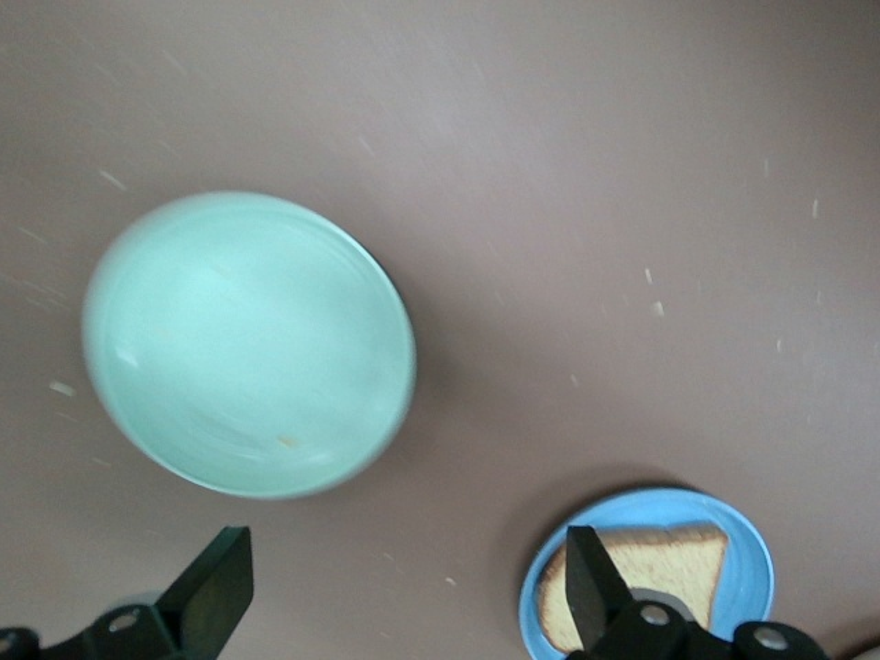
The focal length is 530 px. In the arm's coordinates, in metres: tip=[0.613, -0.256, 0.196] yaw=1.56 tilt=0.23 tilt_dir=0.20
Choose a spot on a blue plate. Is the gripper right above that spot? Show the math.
Blue plate: pixel (750, 528)
Spot straight below the gripper: (412, 340)
Offset right in the image ≈ 0.252 m
Offset up in the image ≈ -0.159 m
Image right, in the arm's axes = (cos(yaw), sin(yaw)) = (cos(1.56), sin(1.56)) = (0.011, 1.000)
Image up, in the arm's axes = (-sin(yaw), cos(yaw)) = (-1.000, 0.011)
Move = offset right · image right + offset up · image up = 0.252 · (0.011, 1.000) + (-0.159) · (-1.000, 0.011) = (0.162, 0.250) m
Goal = tip + move = (0.613, -0.256) + (0.162, 0.250) = (0.775, -0.006) m
Length of the move = √(0.162² + 0.250²) = 0.298 m
Lined up (within 0.02 m)? 0.298 ≥ 0.02, so no
